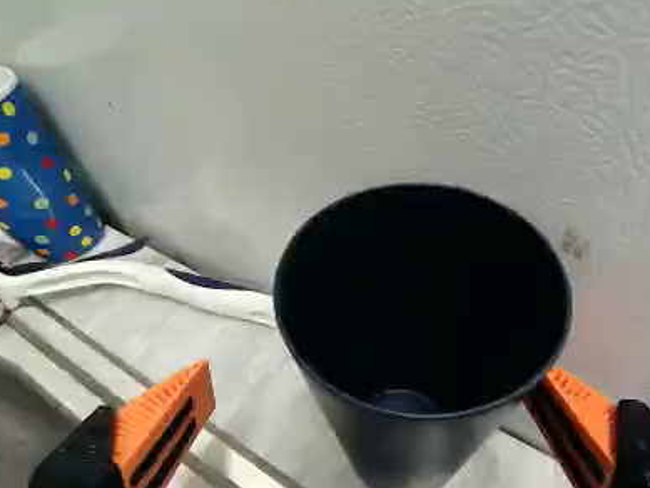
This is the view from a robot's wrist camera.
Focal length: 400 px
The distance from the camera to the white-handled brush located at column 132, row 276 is 33.5cm.
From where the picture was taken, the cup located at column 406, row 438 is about 10.4cm away.
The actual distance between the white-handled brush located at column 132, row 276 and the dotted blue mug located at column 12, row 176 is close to 10.8cm.
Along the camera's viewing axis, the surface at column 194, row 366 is 17.4cm out.
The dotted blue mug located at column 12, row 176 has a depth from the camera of 32.0cm.
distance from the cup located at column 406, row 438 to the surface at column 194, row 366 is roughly 10.5cm
